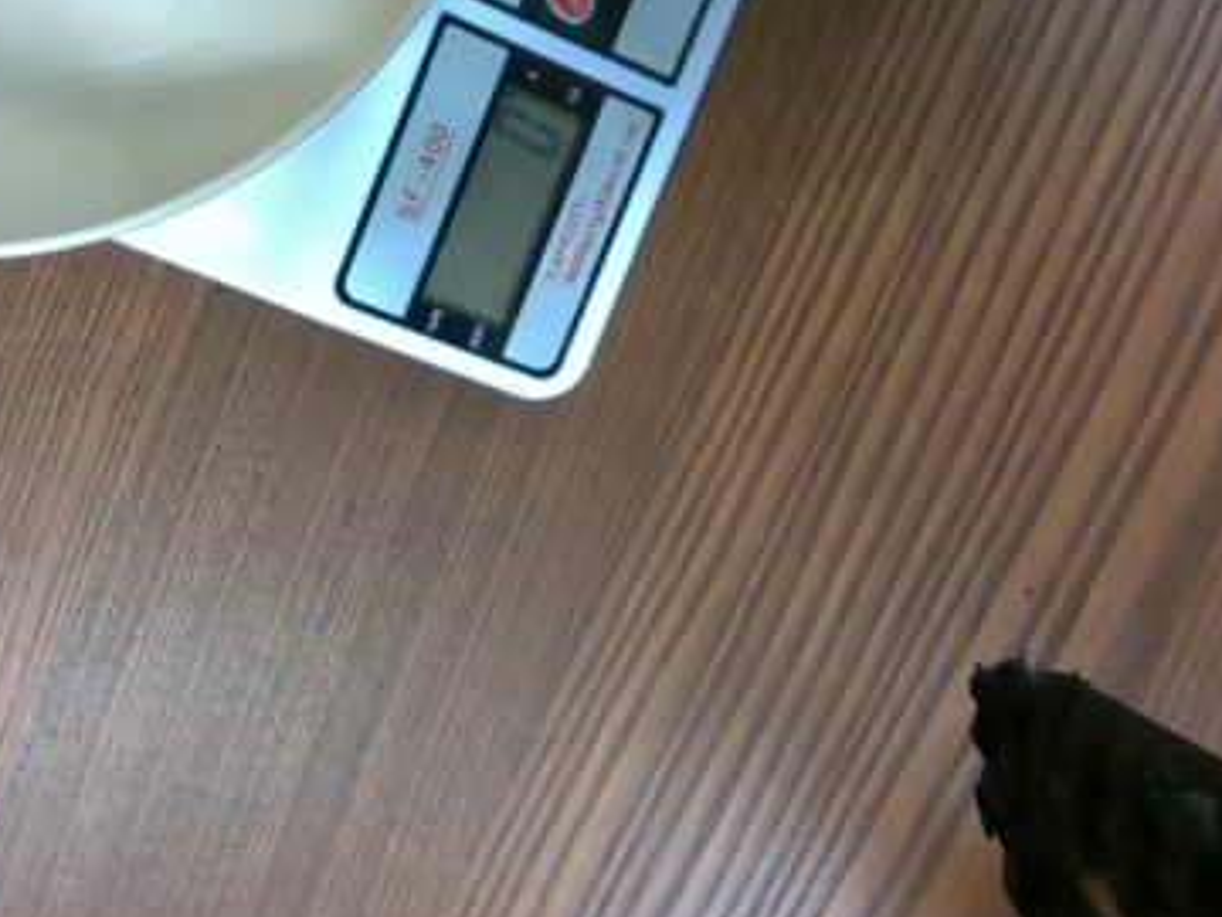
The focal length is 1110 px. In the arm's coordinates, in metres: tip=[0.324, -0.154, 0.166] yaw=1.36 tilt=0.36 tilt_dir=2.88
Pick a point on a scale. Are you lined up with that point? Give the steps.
Scale: pixel (442, 225)
Going straight down, the gripper lands at: (478, 396)
Offset right in the image ≈ -0.009 m
Offset up in the image ≈ 0.042 m
Image right, in the arm's axes = (cos(yaw), sin(yaw)) = (cos(1.36), sin(1.36)) = (0.209, 0.978)
Image up, in the arm's axes = (-sin(yaw), cos(yaw)) = (-0.978, 0.209)
Move = offset right × image right + offset up × image up = -0.009 × (0.209, 0.978) + 0.042 × (-0.978, 0.209) = (-0.043, 0.000) m
Goal = tip + move = (0.324, -0.154) + (-0.043, 0.000) = (0.281, -0.154) m
Length of the move = √((-0.043)² + 0.000²) = 0.043 m
Lined up (within 0.02 m)? 0.043 ≥ 0.02, so no
